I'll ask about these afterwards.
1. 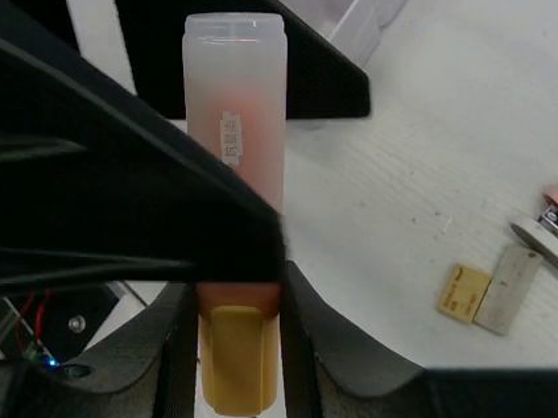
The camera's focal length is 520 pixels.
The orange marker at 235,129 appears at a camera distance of 12 cm.
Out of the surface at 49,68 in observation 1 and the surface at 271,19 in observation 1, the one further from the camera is the surface at 271,19 in observation 1.
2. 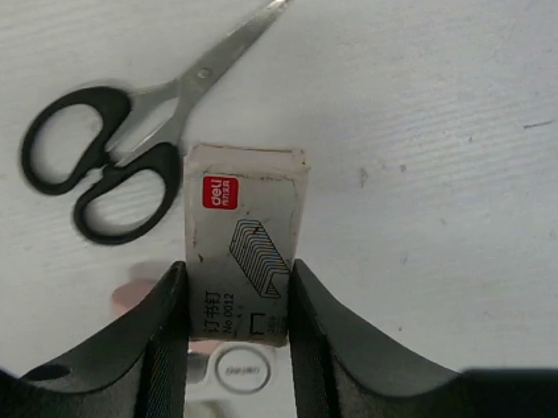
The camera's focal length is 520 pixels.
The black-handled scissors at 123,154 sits 19 cm from the camera.
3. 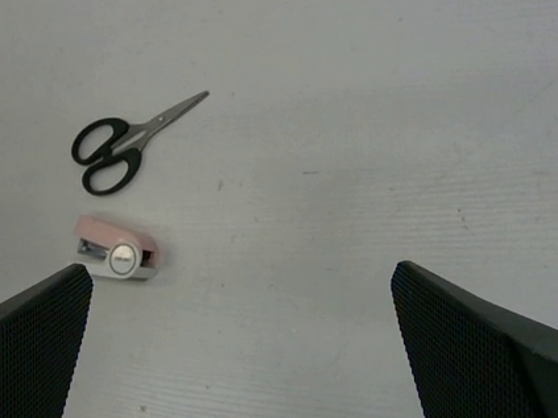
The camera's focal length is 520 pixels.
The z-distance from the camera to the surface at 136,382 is 35 cm.
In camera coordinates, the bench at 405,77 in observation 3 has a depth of 33 cm.
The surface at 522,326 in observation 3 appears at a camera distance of 10 cm.
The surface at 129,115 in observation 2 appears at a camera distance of 18 cm.
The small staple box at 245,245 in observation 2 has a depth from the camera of 13 cm.
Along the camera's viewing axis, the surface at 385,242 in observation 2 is 20 cm out.
